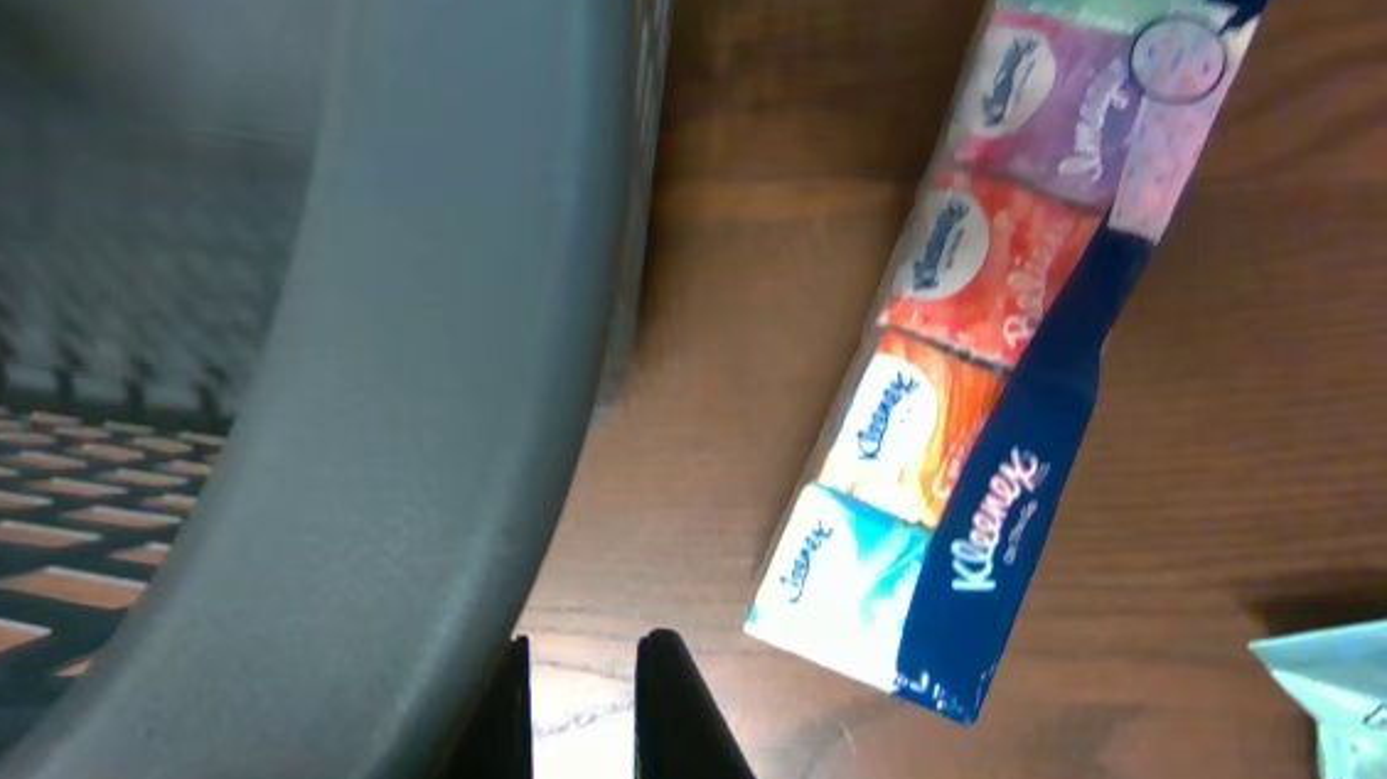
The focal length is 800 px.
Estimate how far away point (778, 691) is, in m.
0.305
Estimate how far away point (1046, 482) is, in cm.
23.6
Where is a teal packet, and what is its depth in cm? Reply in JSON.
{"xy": [1324, 662], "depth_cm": 24.2}
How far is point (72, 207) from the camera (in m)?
0.350
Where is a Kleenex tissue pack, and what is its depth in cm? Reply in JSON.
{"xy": [1110, 47], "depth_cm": 24.0}
